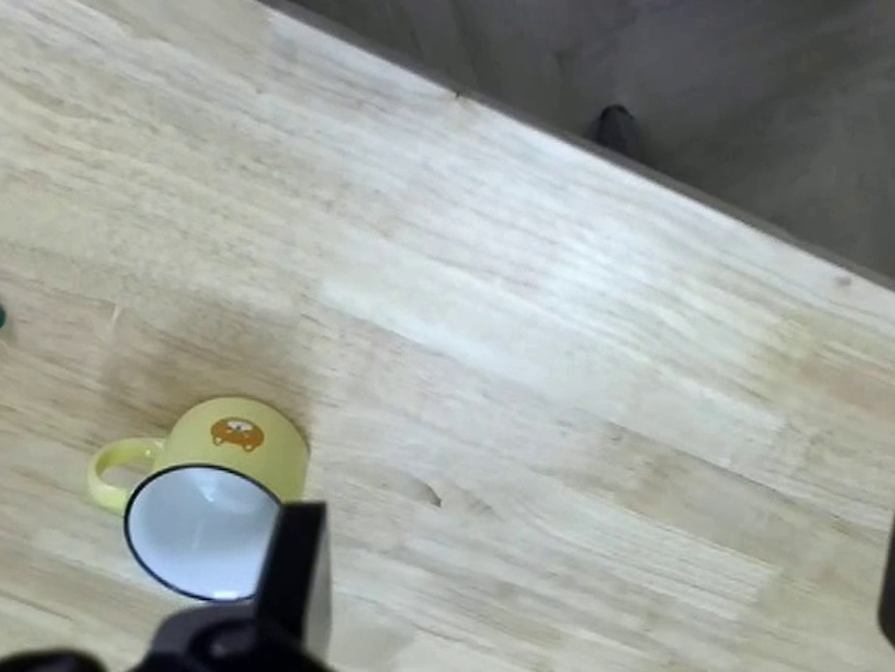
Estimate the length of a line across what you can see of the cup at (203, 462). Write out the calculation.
Actual size: about 11.1 cm
Opposite edges: (150, 573), (235, 397)
Size in pixels = sqrt((235 - 150)^2 + (573 - 397)^2) = 195 px
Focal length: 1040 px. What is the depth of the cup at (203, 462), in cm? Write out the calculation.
Depth = focal length * actual size / size in pixels = 1040 * 11.1 / 195 = 59.2 cm
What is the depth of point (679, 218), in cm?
54.9
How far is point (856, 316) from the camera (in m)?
0.573
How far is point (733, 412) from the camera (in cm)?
60.8
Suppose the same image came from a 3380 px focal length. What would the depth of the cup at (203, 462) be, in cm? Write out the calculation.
Depth = focal length * actual size / size in pixels = 3380 * 11.1 / 195 = 192.4 cm
